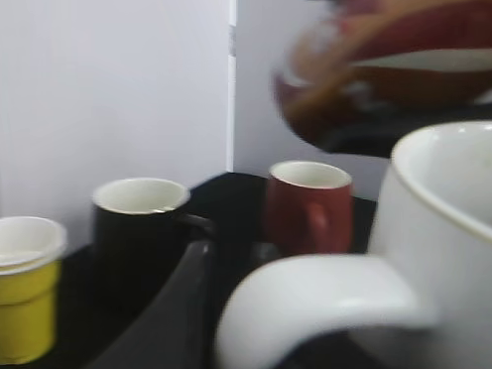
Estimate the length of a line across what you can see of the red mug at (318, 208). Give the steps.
Physical span ~ 9.4 cm
Opposite edges: (264, 208), (353, 208)
Span in pixels = 353 - 264 = 89 px
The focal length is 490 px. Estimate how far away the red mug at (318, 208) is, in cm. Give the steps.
Depth = focal length * physical span / span in pixels = 490 * 9.4 / 89 = 51.8 cm
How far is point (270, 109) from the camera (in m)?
0.753
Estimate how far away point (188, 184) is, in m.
0.694
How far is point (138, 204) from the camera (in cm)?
46.6
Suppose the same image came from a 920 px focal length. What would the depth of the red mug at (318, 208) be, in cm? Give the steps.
Depth = focal length * physical span / span in pixels = 920 * 9.4 / 89 = 97.2 cm
